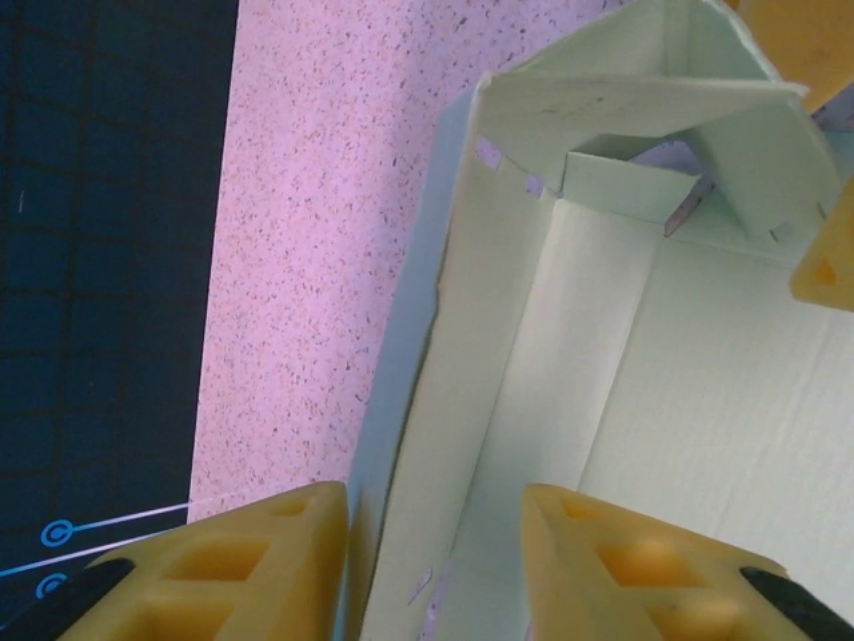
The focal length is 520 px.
tool tip to the paper box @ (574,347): 11.3 centimetres
